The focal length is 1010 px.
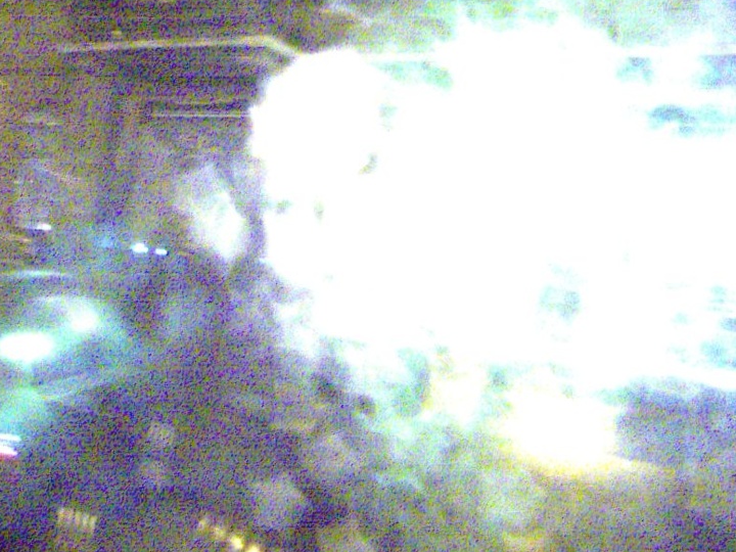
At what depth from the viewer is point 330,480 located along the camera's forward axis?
4358 millimetres

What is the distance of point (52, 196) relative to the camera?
52.4 feet

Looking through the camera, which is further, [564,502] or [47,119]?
[47,119]

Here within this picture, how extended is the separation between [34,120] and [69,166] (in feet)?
4.40

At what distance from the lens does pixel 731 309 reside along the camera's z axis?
1082 cm

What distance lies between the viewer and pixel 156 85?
1479 cm

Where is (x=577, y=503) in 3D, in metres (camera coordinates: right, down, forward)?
(0.71, 0.74, 3.40)

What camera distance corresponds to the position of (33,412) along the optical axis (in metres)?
3.79

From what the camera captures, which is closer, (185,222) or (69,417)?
(69,417)

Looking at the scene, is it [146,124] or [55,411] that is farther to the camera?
[146,124]

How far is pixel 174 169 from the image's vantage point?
16285 mm

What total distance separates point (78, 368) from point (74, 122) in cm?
1250

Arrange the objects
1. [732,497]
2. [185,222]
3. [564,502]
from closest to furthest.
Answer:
[732,497] → [564,502] → [185,222]

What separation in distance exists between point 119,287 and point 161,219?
5.22 m

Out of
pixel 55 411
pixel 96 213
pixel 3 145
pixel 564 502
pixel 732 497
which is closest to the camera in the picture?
pixel 732 497

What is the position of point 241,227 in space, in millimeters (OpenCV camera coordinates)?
(-1840, -667, 14527)

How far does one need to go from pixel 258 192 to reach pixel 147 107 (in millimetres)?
2452

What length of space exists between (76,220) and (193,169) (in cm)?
212

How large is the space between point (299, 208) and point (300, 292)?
458 centimetres

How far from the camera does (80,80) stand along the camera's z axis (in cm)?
1605

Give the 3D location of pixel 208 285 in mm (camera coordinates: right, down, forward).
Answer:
(-1564, 93, 9762)

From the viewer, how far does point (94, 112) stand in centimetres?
1584

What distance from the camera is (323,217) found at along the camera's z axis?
1352 centimetres
